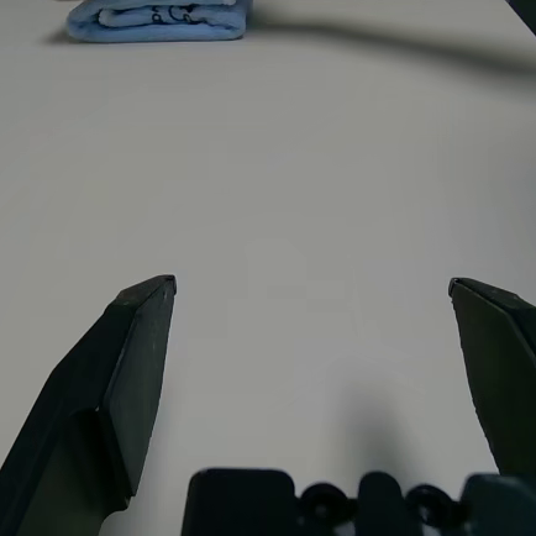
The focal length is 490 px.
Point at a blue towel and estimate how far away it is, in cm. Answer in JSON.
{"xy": [166, 4], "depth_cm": 46.2}
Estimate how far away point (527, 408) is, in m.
0.086
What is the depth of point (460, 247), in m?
0.245
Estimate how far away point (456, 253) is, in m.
0.241
